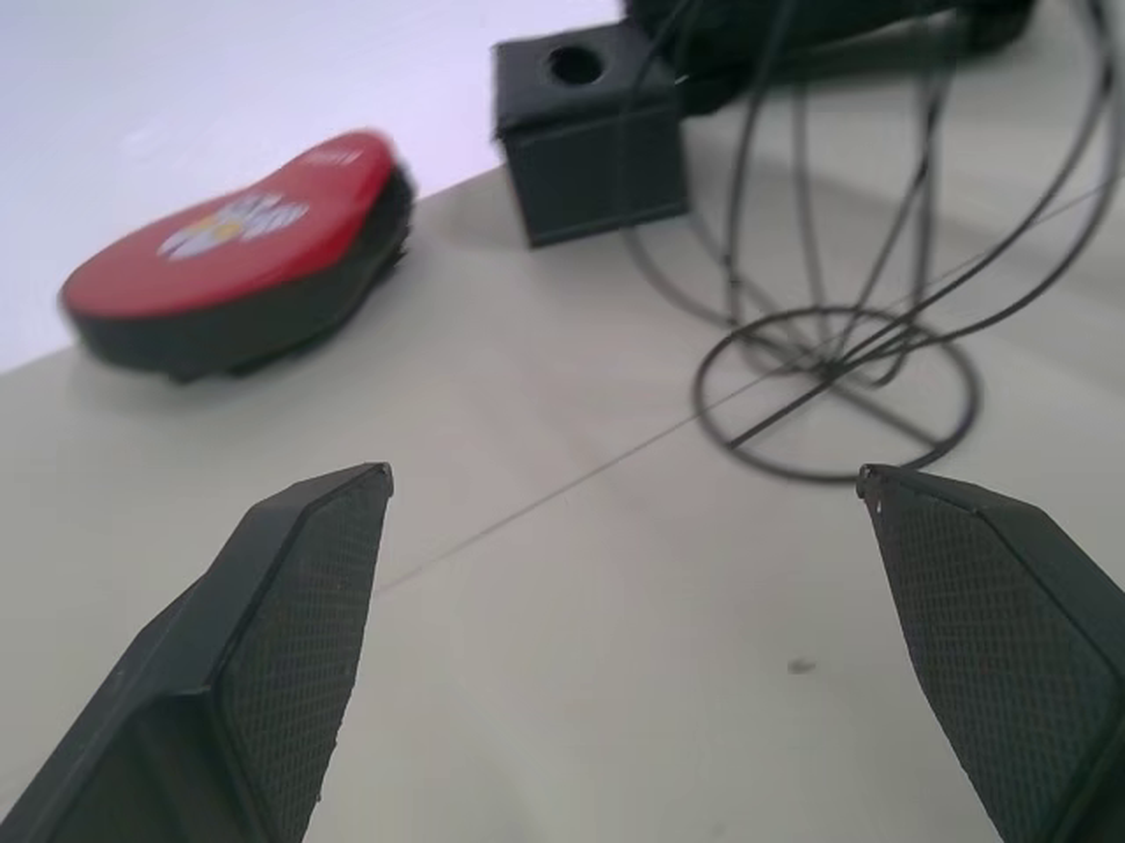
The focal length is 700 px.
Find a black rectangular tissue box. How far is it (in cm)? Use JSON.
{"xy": [559, 141], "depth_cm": 45.0}
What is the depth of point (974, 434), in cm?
28.4
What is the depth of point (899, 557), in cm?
9.2
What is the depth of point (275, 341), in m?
0.418
